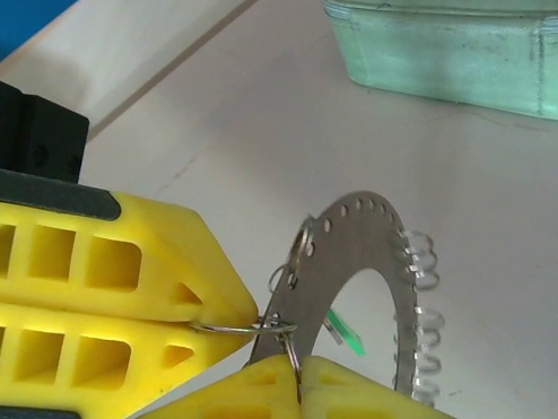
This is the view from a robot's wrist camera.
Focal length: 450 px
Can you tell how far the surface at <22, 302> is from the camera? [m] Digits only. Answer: 0.088
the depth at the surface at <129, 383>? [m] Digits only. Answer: 0.089
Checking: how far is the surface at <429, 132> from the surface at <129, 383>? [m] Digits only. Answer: 0.341
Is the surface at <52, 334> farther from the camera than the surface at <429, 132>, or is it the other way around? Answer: surface at <429, 132>
